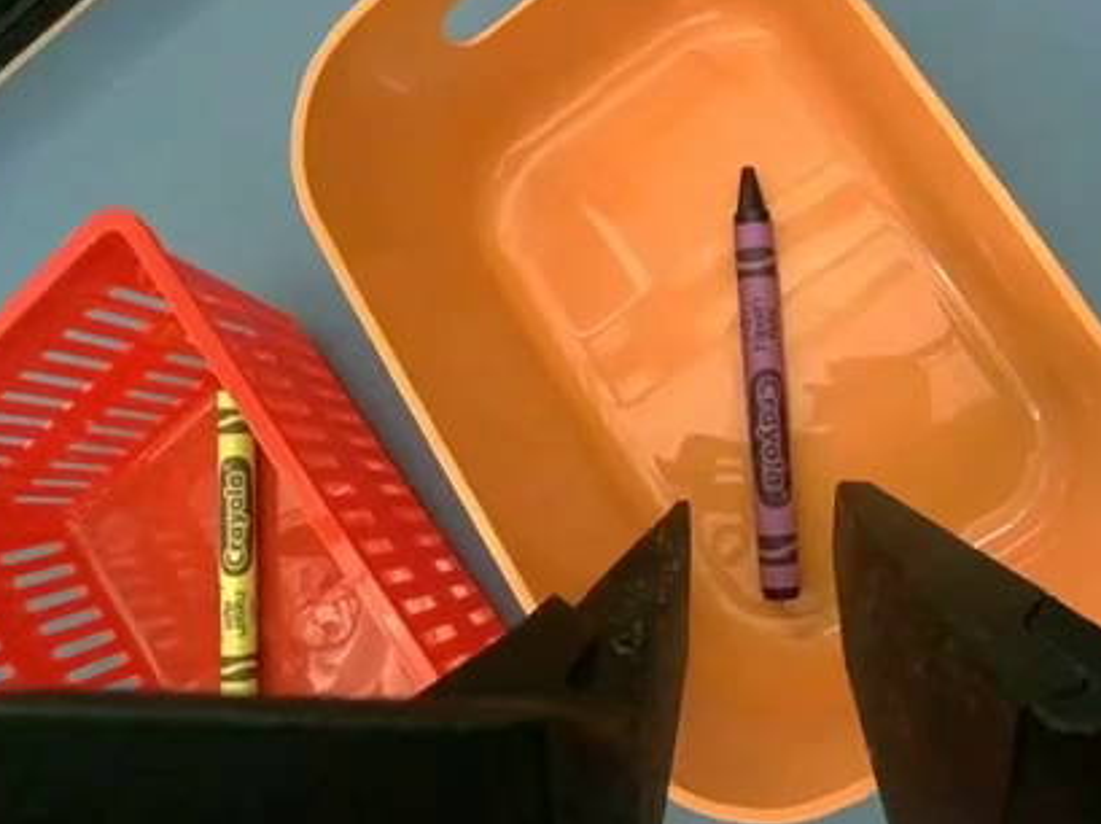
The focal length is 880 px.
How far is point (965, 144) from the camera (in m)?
0.15
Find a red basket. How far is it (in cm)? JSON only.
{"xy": [47, 502], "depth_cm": 22.6}
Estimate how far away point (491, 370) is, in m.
0.18
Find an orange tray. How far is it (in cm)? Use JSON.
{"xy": [679, 286], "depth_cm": 19.9}
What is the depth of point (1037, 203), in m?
0.19
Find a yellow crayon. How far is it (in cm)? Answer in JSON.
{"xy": [224, 537], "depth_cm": 21.9}
